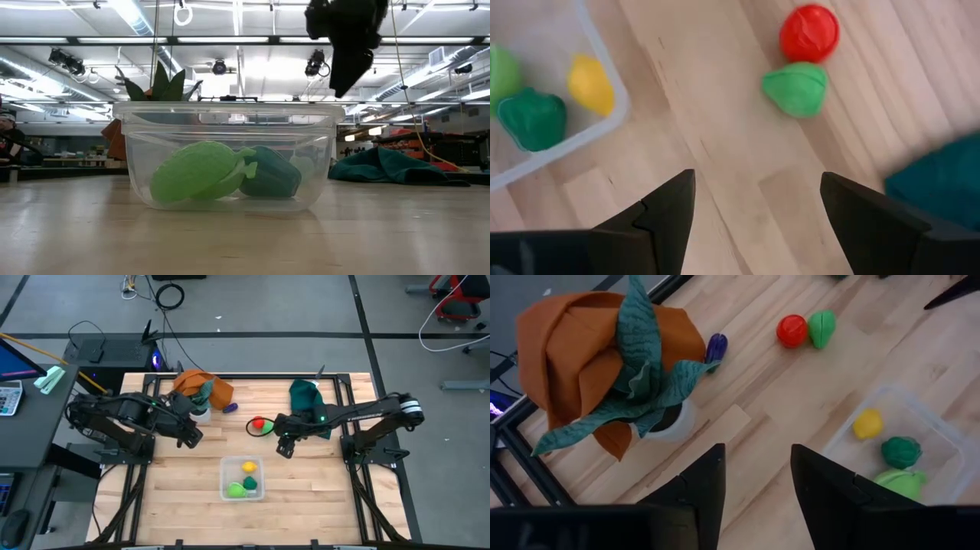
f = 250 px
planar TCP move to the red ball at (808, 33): 0.06 m to the right, 0.07 m up
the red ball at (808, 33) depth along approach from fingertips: 0.14 m
